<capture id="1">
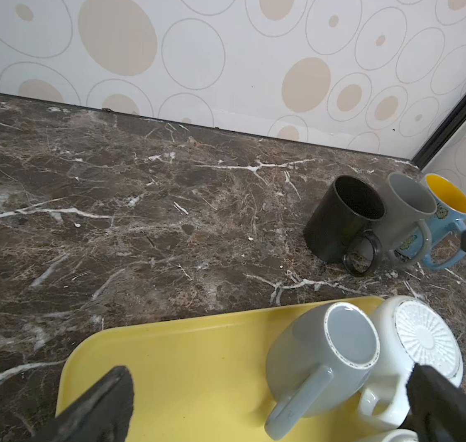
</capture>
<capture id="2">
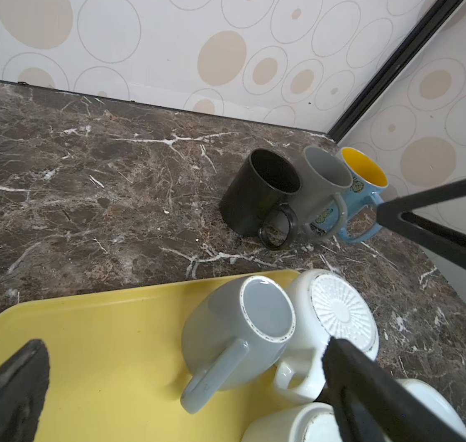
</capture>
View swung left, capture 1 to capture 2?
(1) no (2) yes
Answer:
(1) no
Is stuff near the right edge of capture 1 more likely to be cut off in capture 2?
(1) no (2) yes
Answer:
(1) no
